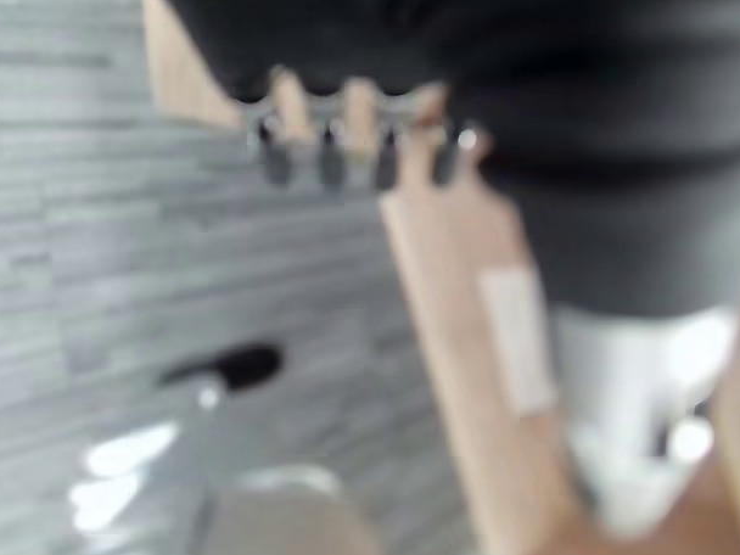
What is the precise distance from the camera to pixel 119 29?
59.2cm

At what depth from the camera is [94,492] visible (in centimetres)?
47.5

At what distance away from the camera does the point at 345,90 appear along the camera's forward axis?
11.2 centimetres

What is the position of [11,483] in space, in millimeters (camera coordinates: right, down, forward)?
(-433, 250, 444)

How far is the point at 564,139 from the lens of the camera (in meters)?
0.077

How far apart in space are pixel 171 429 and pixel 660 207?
1.970 ft

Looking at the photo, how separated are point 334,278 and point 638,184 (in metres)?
0.596

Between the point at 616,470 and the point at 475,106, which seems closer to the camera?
the point at 475,106

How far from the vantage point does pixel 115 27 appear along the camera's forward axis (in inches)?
23.21

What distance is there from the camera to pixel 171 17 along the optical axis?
447mm

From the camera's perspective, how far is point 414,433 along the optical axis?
654 millimetres

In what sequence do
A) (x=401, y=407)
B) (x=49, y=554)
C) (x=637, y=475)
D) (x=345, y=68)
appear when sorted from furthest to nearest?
(x=401, y=407) → (x=49, y=554) → (x=637, y=475) → (x=345, y=68)

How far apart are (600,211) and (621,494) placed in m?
0.141

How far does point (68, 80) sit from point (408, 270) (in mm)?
575

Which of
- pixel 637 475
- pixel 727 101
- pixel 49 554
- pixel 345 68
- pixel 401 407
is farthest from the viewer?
pixel 401 407

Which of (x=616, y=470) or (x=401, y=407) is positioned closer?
(x=616, y=470)

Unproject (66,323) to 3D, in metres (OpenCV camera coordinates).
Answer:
(-0.394, 0.060, 0.495)

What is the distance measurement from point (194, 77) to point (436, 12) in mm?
532

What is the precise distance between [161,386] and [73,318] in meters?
0.140

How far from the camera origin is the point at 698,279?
0.088m

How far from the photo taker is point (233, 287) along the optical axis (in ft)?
1.914

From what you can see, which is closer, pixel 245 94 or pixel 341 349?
pixel 245 94

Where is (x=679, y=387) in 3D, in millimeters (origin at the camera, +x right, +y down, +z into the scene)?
(93, 33, 113)
